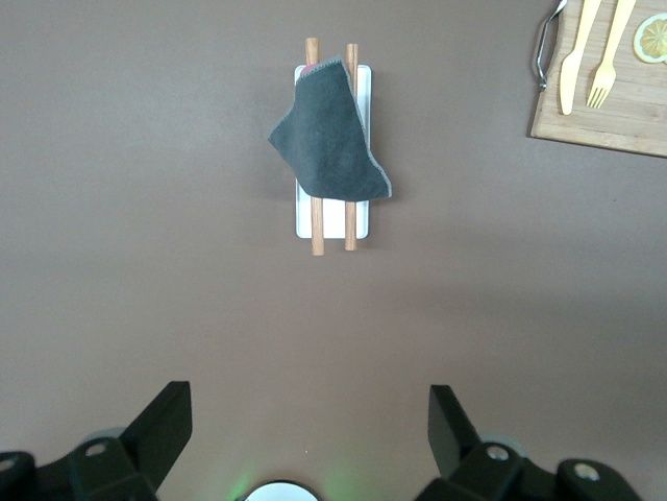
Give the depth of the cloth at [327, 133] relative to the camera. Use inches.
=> approx. 17.9 inches
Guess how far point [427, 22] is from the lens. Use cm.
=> approx. 54.7 centimeters
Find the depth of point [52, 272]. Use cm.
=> approx. 62.9 centimeters
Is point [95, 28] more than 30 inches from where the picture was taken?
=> no
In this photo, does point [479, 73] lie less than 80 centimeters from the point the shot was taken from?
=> yes
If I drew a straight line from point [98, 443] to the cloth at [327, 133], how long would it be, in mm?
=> approx. 399 millimeters
